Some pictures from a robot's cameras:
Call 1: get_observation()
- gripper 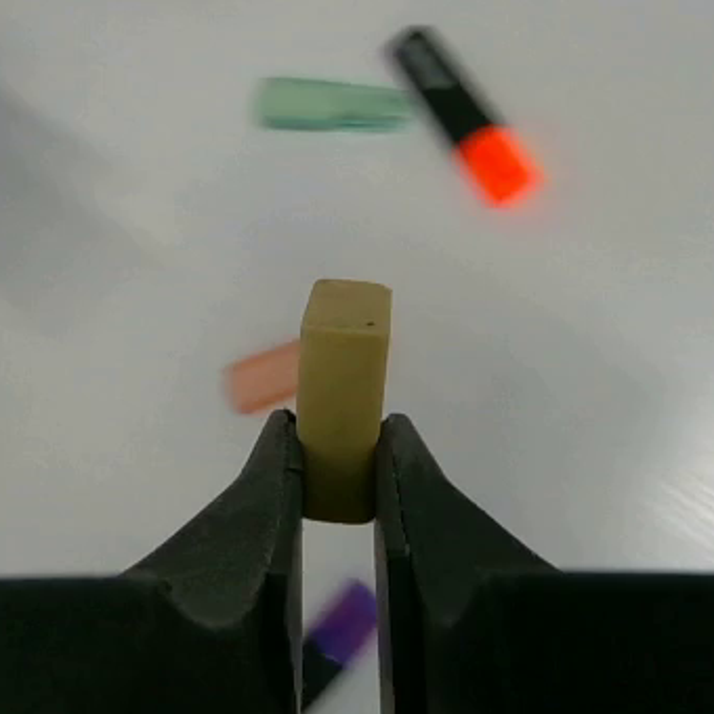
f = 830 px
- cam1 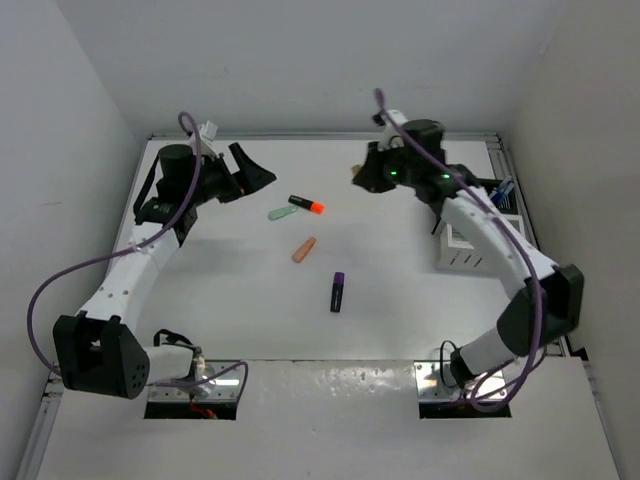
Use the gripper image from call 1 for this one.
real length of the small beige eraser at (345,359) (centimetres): 4
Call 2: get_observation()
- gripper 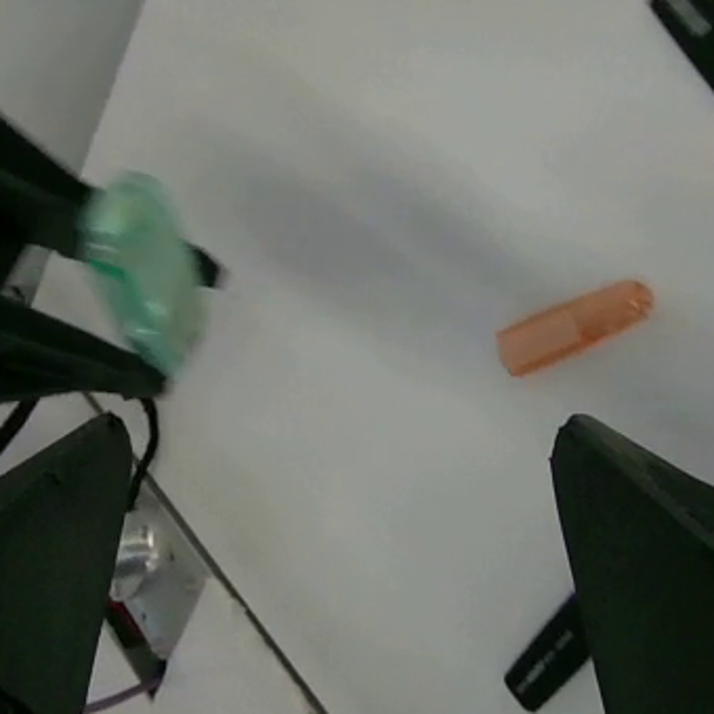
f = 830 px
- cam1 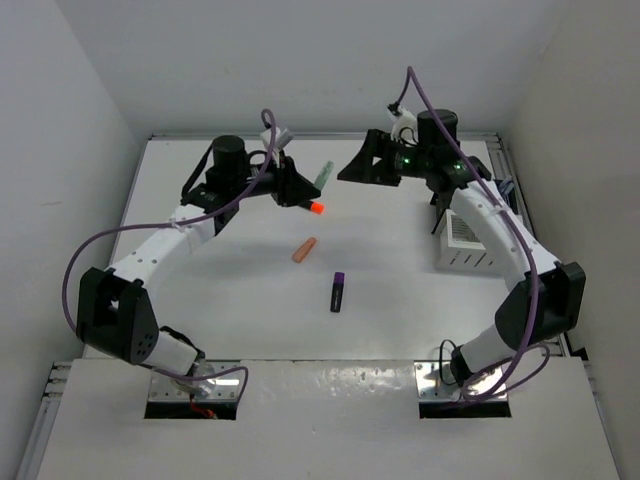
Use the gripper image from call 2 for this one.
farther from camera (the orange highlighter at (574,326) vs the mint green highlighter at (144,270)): orange highlighter
